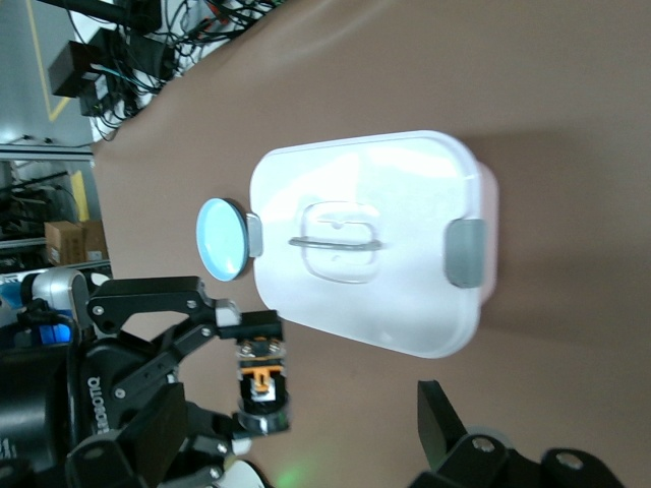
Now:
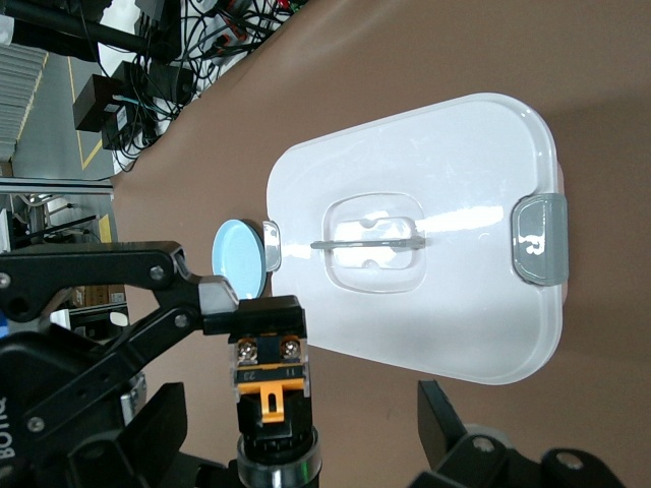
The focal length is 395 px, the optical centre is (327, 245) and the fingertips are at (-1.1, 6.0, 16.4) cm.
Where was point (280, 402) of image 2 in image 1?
[267, 379]
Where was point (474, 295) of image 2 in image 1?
[415, 290]
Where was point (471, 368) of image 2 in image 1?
[409, 344]
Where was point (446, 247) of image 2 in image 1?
[396, 251]
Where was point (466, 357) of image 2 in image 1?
[405, 336]
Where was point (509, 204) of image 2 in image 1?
[443, 224]
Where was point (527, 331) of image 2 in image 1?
[451, 321]
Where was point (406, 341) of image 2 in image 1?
[362, 321]
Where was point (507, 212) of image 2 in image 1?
[441, 230]
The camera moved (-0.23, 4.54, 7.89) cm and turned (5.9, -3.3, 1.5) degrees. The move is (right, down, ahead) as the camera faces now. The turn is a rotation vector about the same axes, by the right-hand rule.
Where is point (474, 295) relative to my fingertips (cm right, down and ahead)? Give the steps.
In image 1: (415, 290)
Lens distortion: small
Without the rotation = (415, 290) rotated by (-5.9, 3.3, -1.5) degrees = (443, 330)
Parallax in y = 330 - 295 = 35 px
Pixels from centre = 330 - 245 = 85 px
Depth = (focal length · move down - pixels from centre · move ahead) / parallax = (395 · 4.54 - 85 · 7.89) / 35 = (1793.3 - 670.65) / 35 = 1122.65 / 35 = 32.1 cm
Right of the camera = (x - centre x) · depth / focal length = (474 - 327) · 32.1 / 395 = 11.9 cm
Down from the camera = (y - centre y) · depth / focal length = (295 - 245) · 32.1 / 395 = 4.1 cm
From the fingertips = (right, down, depth) - fingertips = (11.9, 4.1, 32.1) - (-1.1, 6.0, 16.4) = (13.0, -1.9, 15.7) cm
Between the fingers? no
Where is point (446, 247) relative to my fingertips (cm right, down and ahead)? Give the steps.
In image 1: (396, 251)
Lens distortion: small
Without the rotation = (396, 251) rotated by (-5.9, 3.3, -1.5) degrees = (421, 290)
Parallax in y = 290 - 247 = 43 px
Pixels from centre = 290 - 245 = 45 px
Depth = (focal length · move down - pixels from centre · move ahead) / parallax = (395 · 4.54 - 45 · 7.89) / 43 = (1793.3 - 355.05) / 43 = 1438.25 / 43 = 33.4 cm
Right of the camera = (x - centre x) · depth / focal length = (446 - 327) · 33.4 / 395 = 10.1 cm
Down from the camera = (y - centre y) · depth / focal length = (247 - 245) · 33.4 / 395 = 0.2 cm
From the fingertips = (right, down, depth) - fingertips = (10.1, 0.2, 33.4) - (-1.1, 6.0, 16.4) = (11.2, -5.8, 17.0) cm
Between the fingers? no
